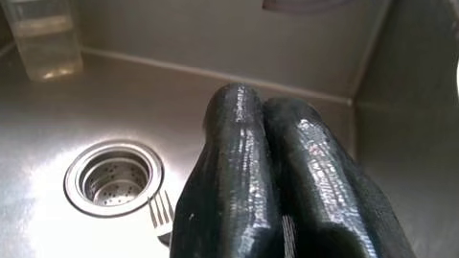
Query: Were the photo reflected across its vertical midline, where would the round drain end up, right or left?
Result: Right.
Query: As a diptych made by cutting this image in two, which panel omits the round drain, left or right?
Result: Right.
